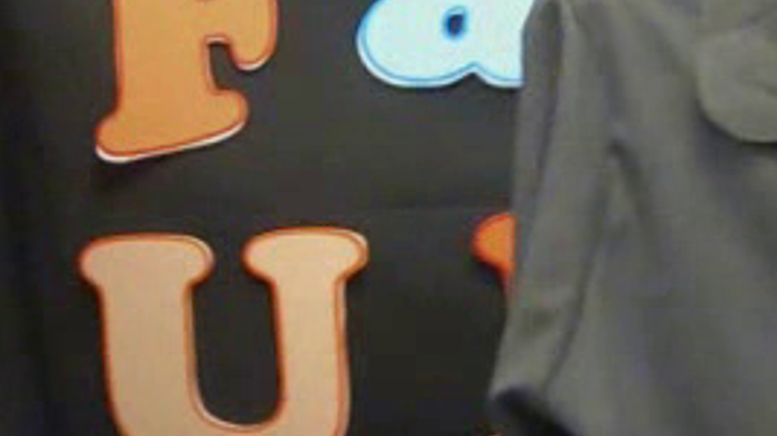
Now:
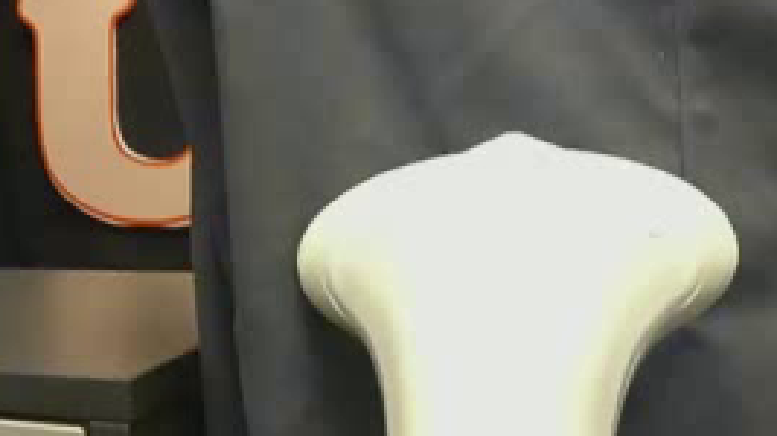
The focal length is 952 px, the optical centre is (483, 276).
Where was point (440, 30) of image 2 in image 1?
out of view
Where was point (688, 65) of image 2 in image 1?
out of view
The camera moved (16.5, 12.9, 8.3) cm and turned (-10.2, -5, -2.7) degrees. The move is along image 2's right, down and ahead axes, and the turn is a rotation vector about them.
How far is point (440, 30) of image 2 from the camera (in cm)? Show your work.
Same point in image 1: out of view, so can't triangulate
Estimated depth ≈ 30.4 cm
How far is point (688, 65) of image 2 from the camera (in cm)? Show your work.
Same point in image 1: out of view, so can't triangulate
Estimated depth ≈ 29.1 cm
